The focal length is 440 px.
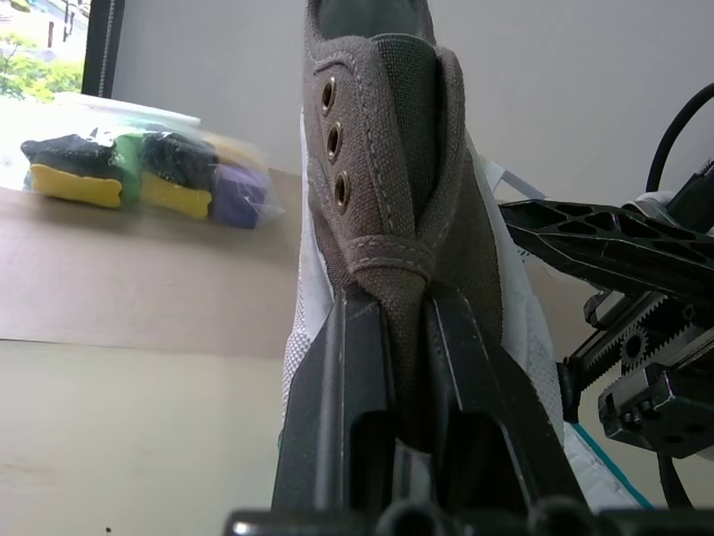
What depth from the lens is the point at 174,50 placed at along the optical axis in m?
0.425

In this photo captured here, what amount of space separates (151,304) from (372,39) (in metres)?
0.286

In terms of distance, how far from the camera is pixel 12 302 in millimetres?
272

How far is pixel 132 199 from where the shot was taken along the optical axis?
41.3 cm

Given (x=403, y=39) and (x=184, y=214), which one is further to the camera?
(x=184, y=214)

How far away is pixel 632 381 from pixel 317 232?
0.389 ft

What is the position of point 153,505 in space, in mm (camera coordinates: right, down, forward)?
(-99, 114, 210)

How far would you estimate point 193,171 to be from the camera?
41.9cm

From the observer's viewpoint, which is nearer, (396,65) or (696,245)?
(396,65)

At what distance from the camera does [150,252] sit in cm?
37.2

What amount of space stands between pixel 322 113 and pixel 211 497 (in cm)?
20.9

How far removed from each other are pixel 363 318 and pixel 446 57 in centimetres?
6.5

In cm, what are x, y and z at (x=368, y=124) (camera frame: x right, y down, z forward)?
(0.2, -2.9, 8.7)

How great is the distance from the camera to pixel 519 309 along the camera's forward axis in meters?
0.111

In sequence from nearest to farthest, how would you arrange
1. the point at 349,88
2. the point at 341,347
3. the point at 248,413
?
1. the point at 341,347
2. the point at 349,88
3. the point at 248,413

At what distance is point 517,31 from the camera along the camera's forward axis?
0.568 metres

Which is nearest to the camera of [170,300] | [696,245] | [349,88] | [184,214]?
[349,88]

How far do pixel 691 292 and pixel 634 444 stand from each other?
0.057 metres

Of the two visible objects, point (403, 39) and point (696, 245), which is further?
point (696, 245)

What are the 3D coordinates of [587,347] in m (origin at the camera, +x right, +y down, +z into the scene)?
(0.097, 0.033, 0.186)

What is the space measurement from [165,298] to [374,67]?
0.958ft

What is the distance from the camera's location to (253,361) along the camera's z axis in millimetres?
315

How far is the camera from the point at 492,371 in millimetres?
65
